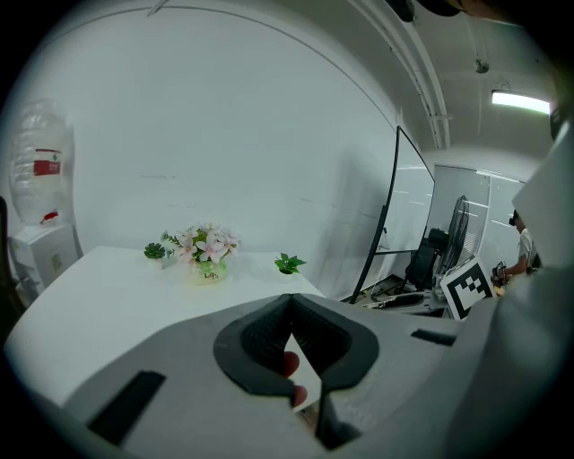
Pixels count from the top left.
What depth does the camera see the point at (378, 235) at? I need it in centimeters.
~78.5 centimeters

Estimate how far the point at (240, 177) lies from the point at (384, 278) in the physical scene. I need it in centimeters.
~283.4 centimeters

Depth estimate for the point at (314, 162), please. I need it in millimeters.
~767 millimeters

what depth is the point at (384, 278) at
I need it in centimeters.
~216.4 centimeters

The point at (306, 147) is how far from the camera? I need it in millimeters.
~715 millimeters

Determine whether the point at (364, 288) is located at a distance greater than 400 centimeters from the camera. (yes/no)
no

